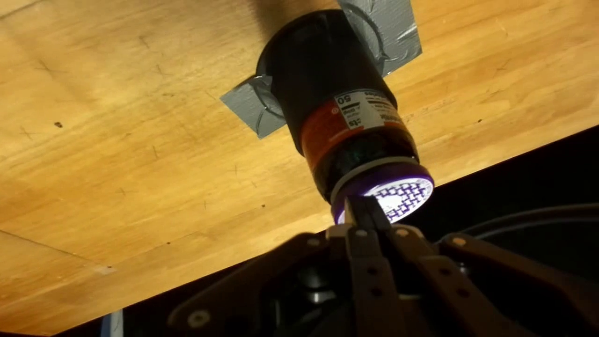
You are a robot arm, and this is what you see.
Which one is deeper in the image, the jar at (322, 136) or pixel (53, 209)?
pixel (53, 209)

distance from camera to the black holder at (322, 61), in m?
0.230 m

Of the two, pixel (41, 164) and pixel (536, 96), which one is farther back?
pixel (536, 96)

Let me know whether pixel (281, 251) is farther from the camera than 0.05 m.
yes

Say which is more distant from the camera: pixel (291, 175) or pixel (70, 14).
pixel (291, 175)

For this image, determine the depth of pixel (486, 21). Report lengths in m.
0.306 m

